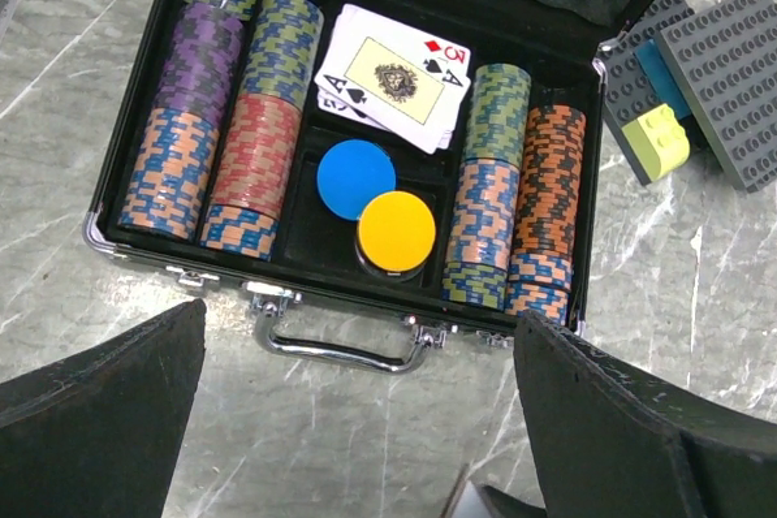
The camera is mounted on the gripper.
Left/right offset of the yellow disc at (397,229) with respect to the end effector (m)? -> right by 0.015 m
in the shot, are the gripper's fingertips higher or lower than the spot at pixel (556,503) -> higher
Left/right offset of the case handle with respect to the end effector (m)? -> left by 0.024 m
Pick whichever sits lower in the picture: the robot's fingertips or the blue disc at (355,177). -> the robot's fingertips
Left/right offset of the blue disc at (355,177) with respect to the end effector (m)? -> left by 0.011 m
